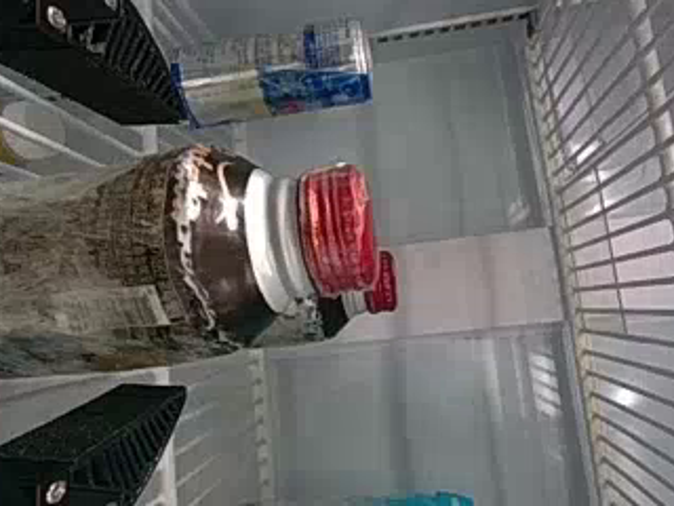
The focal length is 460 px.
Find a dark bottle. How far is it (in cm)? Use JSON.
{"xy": [148, 258], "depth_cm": 11.1}
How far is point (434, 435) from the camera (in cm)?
41.0
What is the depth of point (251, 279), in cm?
12.2
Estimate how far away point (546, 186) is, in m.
0.406
